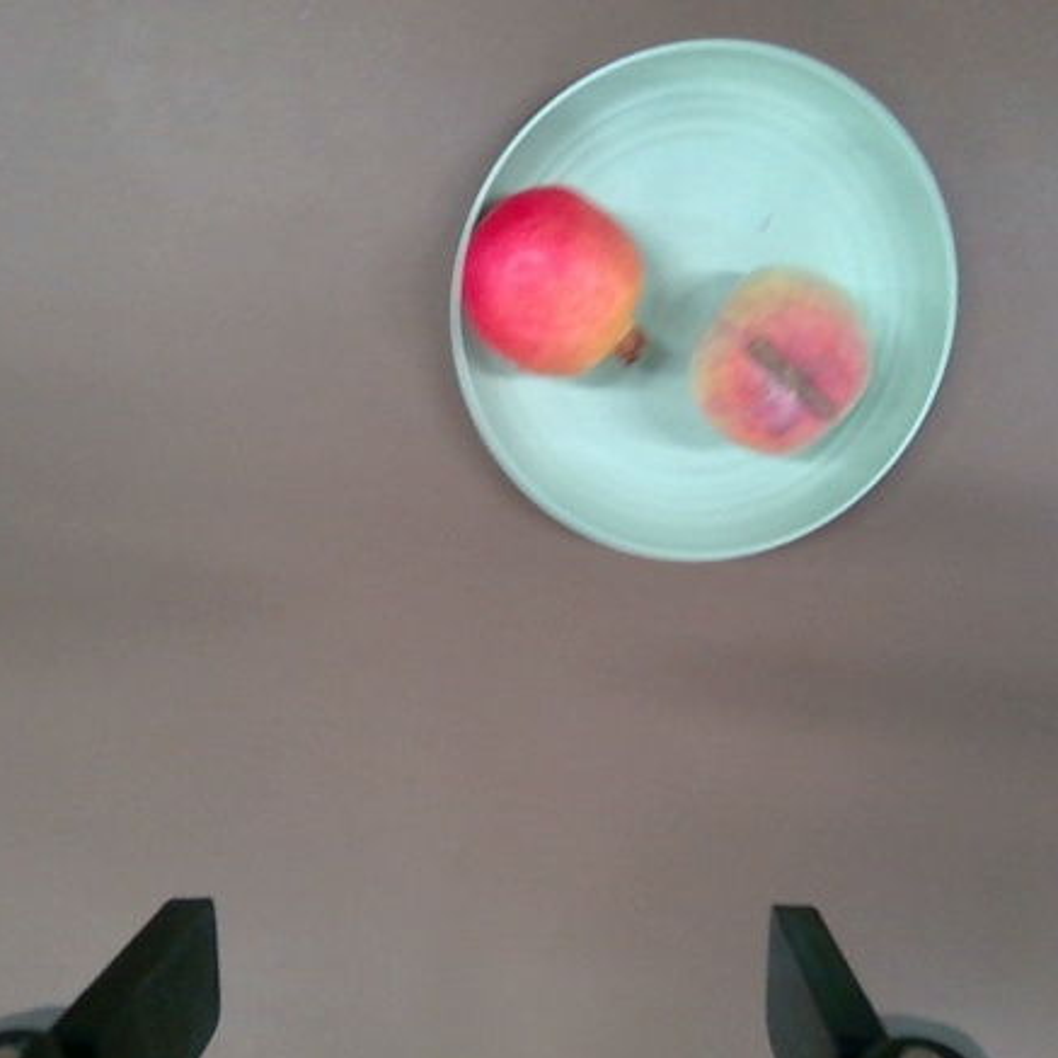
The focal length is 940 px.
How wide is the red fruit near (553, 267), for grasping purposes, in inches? Probably around 2.9 inches.
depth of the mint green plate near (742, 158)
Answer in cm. I'd say 41.8 centimetres.
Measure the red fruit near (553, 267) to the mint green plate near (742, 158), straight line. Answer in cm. Just about 11.6 centimetres.
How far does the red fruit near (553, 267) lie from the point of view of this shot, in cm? About 37.1 centimetres.
